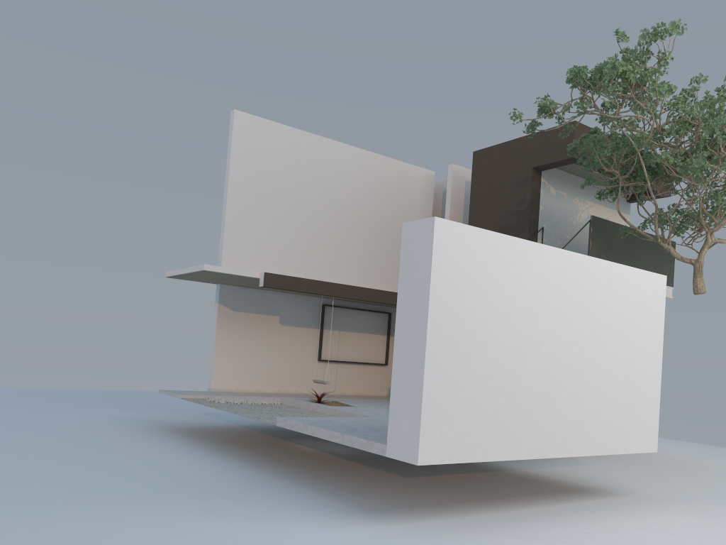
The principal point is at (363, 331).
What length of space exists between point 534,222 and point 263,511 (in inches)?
358

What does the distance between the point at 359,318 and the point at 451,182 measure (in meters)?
4.08

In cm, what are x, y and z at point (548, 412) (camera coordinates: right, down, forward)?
(207, 90, 698)

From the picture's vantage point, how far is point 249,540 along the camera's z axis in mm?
5304

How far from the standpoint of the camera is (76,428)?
10.9 metres

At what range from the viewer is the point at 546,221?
43.4 feet

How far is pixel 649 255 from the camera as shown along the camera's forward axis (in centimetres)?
1347

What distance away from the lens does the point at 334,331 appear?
14352 mm

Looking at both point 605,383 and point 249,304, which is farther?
point 249,304

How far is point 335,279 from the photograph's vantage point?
1438cm

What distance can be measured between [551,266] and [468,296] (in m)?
1.35

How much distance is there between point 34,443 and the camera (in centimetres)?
914

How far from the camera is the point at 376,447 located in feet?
21.0

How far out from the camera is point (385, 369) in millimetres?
15252

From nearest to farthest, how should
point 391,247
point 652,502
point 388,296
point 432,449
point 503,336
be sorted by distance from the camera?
1. point 432,449
2. point 503,336
3. point 652,502
4. point 388,296
5. point 391,247

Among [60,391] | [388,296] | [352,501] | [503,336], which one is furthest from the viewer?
[60,391]

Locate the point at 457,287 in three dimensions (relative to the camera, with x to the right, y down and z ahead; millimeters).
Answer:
(929, -431, 6145)

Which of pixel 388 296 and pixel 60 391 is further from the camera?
pixel 60 391

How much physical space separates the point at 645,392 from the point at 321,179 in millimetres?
8658

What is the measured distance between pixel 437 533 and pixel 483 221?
367 inches

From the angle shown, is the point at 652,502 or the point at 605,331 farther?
the point at 652,502

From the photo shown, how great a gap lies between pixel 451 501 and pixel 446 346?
7.47ft

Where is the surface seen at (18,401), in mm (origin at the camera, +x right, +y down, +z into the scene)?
(-8001, 1612, 14519)
